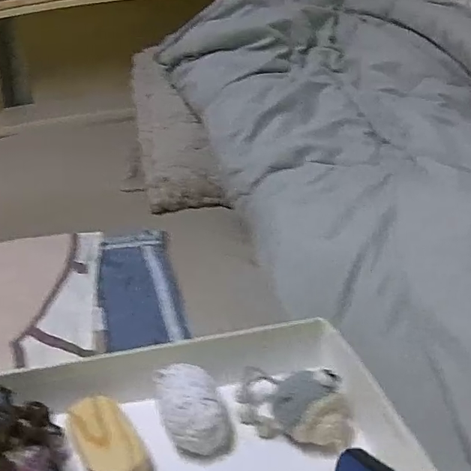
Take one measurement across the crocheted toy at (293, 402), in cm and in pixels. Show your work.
Actual size ≈ 5.0 cm
Edges: (293, 373), (293, 441)
Size in the image = 441 - 373 = 68 px
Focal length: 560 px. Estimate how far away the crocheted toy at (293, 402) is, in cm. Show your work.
Depth = focal length * actual size / size in the image = 560 * 5.0 / 68 = 41.2 cm
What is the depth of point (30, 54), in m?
1.30
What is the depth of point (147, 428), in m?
0.44
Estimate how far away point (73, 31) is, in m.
1.27
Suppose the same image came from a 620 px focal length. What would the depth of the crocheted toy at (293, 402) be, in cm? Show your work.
Depth = focal length * actual size / size in the image = 620 * 5.0 / 68 = 45.6 cm
